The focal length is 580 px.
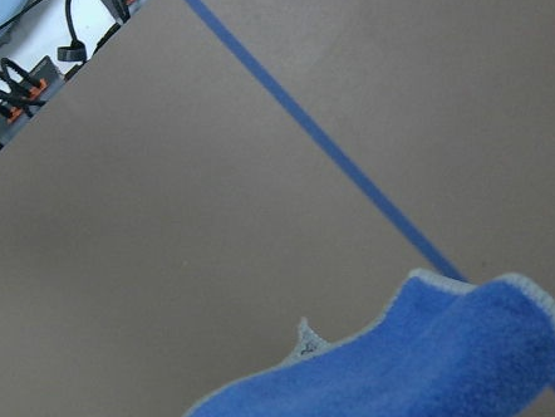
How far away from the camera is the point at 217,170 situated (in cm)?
46.2

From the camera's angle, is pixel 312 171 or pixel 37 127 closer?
pixel 312 171

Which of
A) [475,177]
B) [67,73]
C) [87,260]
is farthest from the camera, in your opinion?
[67,73]

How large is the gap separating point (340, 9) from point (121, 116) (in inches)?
7.80

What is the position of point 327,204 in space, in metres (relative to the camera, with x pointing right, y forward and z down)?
(0.037, 0.438, -0.003)

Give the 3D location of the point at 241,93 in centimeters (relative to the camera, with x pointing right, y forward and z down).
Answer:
(-2.9, 46.7, -9.2)

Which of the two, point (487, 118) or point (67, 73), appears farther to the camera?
point (67, 73)

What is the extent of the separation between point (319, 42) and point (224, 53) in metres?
0.078

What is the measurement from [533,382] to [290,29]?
35.4 cm

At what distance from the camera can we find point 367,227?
0.428 meters

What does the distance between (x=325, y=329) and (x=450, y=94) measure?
0.194 metres

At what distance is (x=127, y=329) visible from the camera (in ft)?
1.506

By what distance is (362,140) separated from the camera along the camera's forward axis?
439 mm

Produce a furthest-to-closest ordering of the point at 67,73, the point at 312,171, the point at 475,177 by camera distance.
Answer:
1. the point at 67,73
2. the point at 312,171
3. the point at 475,177

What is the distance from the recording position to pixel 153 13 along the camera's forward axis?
49.6 centimetres

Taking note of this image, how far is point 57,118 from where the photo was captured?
0.502 meters

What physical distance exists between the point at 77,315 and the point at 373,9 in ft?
1.111

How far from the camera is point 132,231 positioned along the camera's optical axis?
0.471 m

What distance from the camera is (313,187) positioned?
17.40 inches

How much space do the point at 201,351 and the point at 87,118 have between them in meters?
0.220

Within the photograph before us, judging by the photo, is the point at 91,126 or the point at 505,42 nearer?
the point at 505,42

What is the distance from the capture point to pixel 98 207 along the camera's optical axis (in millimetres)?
481

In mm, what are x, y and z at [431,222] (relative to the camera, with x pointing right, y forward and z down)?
(110, 418, 10)
